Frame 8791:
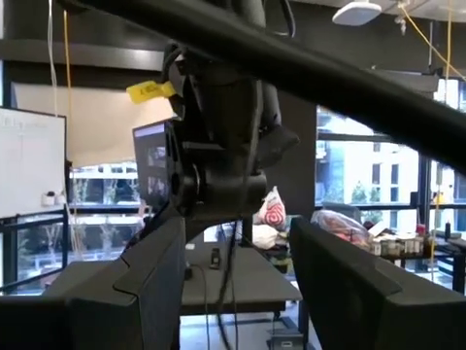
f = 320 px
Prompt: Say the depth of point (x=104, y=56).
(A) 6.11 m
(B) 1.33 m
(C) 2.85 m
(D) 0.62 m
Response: C

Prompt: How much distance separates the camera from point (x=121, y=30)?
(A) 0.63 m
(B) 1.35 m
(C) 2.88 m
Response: C

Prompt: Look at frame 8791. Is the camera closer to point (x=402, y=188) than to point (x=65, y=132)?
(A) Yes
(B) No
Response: B

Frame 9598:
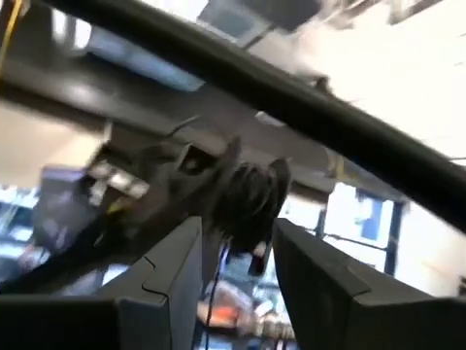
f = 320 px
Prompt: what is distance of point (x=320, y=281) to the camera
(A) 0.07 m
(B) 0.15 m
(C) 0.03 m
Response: A

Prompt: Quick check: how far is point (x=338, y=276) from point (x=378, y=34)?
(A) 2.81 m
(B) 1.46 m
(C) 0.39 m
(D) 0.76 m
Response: A

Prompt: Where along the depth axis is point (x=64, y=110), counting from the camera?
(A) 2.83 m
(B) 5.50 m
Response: A

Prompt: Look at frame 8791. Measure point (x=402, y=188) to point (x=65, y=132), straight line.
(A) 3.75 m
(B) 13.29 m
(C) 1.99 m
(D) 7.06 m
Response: A

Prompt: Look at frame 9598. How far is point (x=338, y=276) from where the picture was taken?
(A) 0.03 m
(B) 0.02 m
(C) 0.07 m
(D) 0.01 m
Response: C

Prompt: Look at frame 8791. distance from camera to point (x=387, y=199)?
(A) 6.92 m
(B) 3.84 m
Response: B

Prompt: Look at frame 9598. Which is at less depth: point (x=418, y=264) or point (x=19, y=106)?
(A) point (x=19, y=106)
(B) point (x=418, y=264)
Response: A

